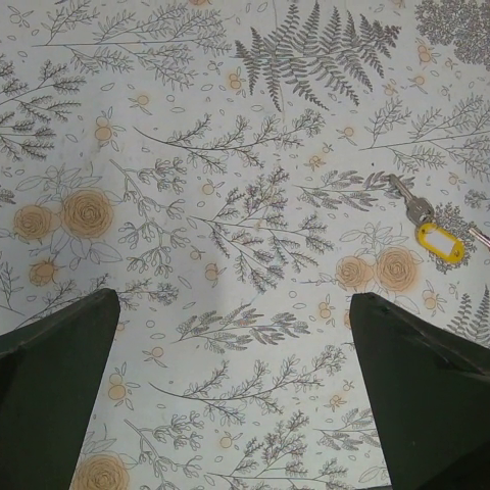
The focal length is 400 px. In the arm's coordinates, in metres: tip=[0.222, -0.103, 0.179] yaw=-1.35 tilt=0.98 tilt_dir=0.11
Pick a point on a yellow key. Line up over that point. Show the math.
Yellow key: at (439, 242)
Where the gripper would land: (201, 294)
Gap right in the image ~ 0.209 m
Gap up in the image ~ 0.044 m
Image right, in the arm's axes = (cos(yaw), sin(yaw)) = (cos(-1.35), sin(-1.35)) = (0.219, -0.976)
Image up, in the arm's axes = (-sin(yaw), cos(yaw)) = (0.976, 0.219)
Move = gap right * image right + gap up * image up = 0.209 * (0.219, -0.976) + 0.044 * (0.976, 0.219) = (0.089, -0.194) m
Goal = tip + move = (0.222, -0.103) + (0.089, -0.194) = (0.311, -0.297) m
Length of the move = sqrt(0.089**2 + (-0.194)**2) = 0.213 m
Lined up already (within 0.02 m)? 0.213 >= 0.02, so no
